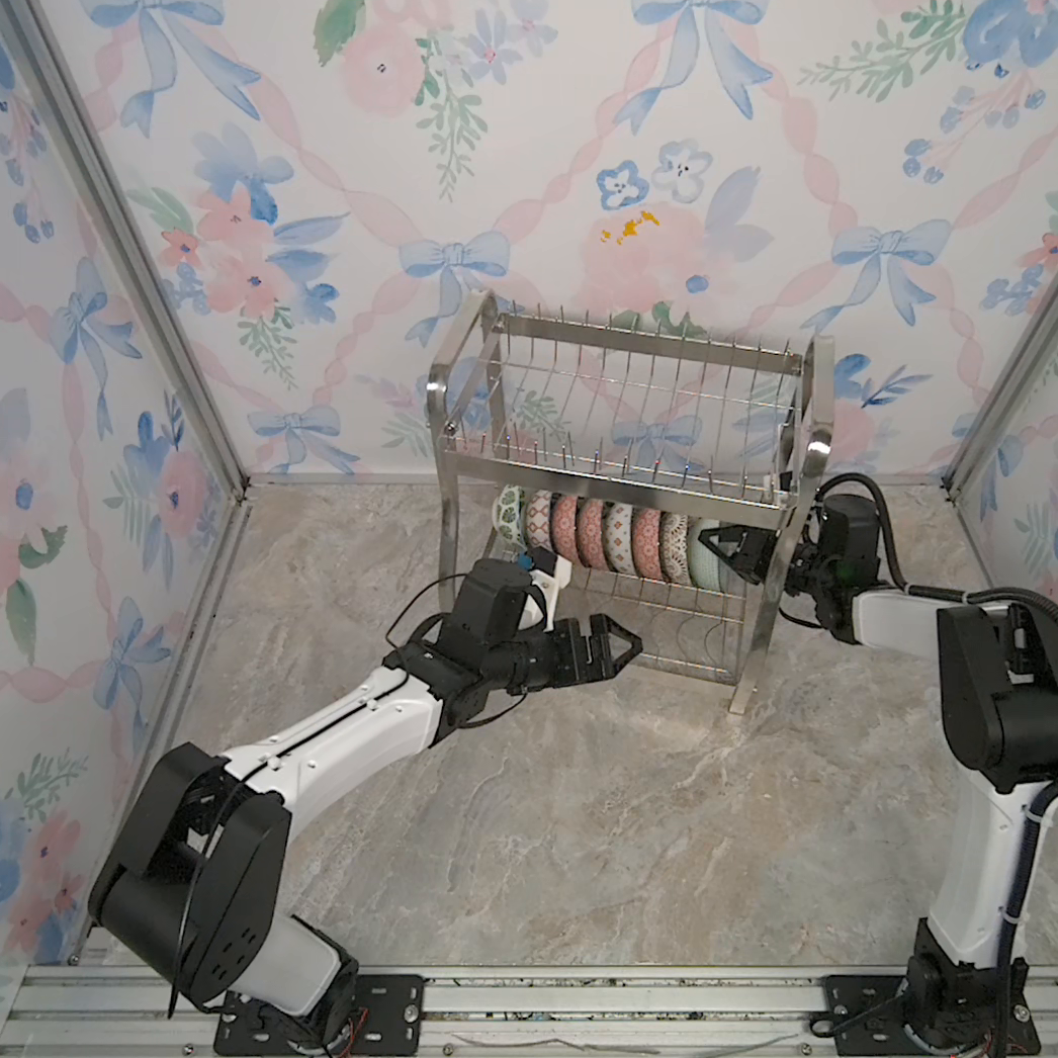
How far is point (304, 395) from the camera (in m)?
1.15
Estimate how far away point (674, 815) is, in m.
0.89
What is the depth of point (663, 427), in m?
1.20
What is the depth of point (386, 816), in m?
0.88
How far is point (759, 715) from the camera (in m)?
0.97
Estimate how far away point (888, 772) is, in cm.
92.4
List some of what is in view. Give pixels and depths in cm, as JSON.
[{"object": "black floral bowl", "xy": [647, 551], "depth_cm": 99.9}, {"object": "green leaf pattern bowl", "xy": [508, 542], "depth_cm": 104.2}, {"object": "black floral bowl", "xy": [564, 511], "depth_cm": 102.3}, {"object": "mint green bowl", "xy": [708, 569], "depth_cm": 99.1}, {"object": "maroon patterned white bowl", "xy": [675, 525], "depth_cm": 100.6}, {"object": "blue triangle pattern bowl", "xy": [538, 504], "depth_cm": 102.7}]
